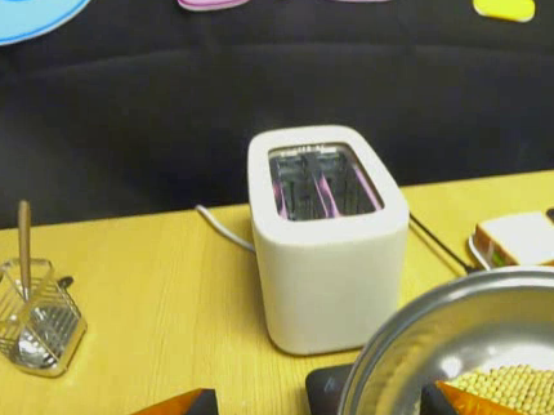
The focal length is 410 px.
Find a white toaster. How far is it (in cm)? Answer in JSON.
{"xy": [311, 246], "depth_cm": 29.8}
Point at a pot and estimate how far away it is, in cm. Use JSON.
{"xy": [540, 317], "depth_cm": 26.3}
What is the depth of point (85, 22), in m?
0.52
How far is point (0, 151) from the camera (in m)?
0.58
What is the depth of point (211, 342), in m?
0.40
